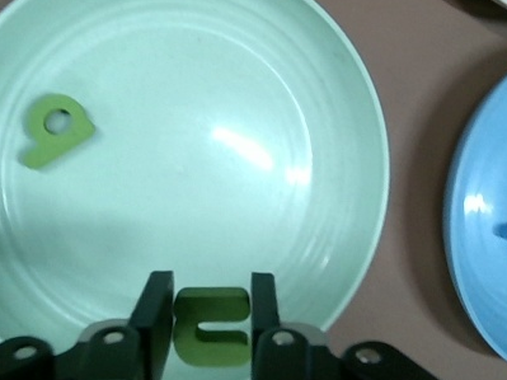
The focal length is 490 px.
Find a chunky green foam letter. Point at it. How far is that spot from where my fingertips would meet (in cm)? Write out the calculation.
Where the fingertips would meet: at (212, 316), depth ≈ 16.4 cm
Chunky green foam letter: at (210, 347), depth ≈ 15.2 cm
Ahead = object depth − fingertip depth = 15.2 − 16.4 = -1.2 cm
Right of the fingertips ≈ 0.0 cm
Down from the fingertips ≈ 0.5 cm
Distance = √(ahead² + right² + down²) = √((-1.2)² + 0.0² + 0.5²) = 1.3 cm
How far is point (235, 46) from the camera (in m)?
0.237
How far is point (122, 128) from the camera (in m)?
0.225
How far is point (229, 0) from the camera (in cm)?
22.8
